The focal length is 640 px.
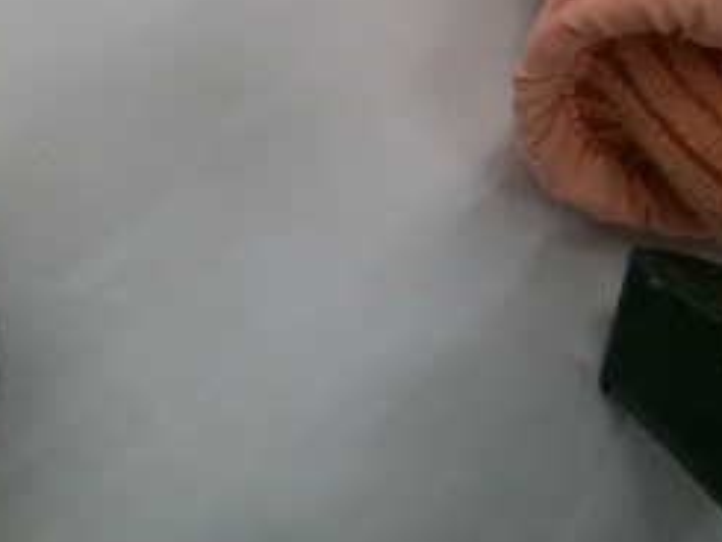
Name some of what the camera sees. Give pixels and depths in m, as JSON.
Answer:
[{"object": "knitted cuff", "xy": [694, 119], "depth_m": 0.089}]

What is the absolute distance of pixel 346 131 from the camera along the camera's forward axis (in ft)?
0.393

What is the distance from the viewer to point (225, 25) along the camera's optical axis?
0.125 meters

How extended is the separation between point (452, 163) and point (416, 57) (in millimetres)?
25

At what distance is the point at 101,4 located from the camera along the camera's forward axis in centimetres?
12.1

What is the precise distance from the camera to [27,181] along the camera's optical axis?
103 mm

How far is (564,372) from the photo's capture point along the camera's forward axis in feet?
0.336

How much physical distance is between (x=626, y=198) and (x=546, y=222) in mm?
21

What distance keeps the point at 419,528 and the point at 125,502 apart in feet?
0.139

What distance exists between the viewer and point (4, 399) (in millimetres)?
79

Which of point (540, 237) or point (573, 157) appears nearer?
point (573, 157)

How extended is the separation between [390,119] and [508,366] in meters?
0.050

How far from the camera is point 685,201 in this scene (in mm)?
98

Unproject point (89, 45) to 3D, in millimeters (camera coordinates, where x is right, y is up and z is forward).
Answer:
(-52, 43, 116)

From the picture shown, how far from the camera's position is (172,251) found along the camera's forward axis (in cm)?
10.3

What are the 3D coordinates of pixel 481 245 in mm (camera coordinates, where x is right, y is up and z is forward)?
(20, 4, 116)

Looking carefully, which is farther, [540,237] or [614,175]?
[540,237]
